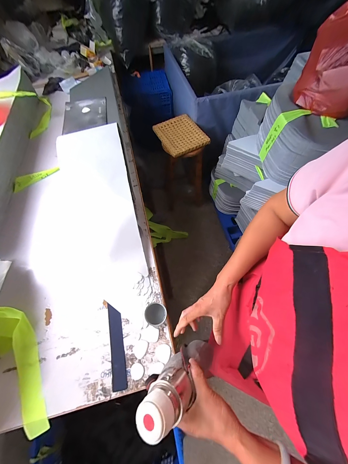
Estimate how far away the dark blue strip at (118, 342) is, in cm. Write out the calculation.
Edges: (115, 309), (120, 392)
Physical size ≈ 24.6 cm
Apparent size = √((120 - 115)² + (392 - 309)²) = 83 px
Focal length ≈ 180 px
Distance from the camera = focal length · physical size / apparent size = 180 · 24.6 / 83 = 53.3 cm
